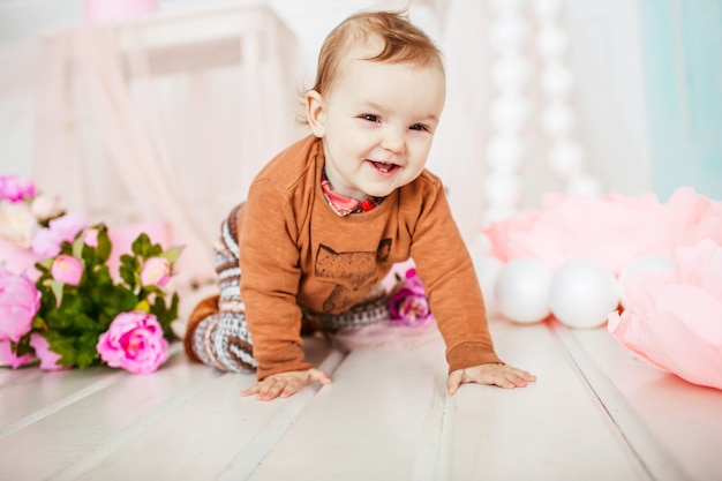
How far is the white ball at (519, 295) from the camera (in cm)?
123.5
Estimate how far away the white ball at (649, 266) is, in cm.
114.0
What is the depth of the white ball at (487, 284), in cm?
137.6
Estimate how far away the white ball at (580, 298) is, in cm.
115.1
